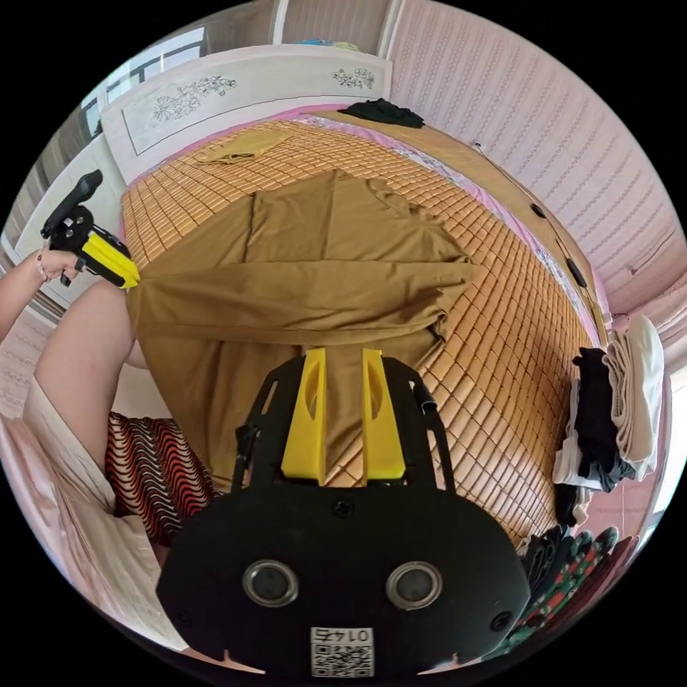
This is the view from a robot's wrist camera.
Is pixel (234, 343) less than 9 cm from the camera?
No

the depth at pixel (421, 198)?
0.348 m

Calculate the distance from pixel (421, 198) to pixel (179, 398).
0.558 m

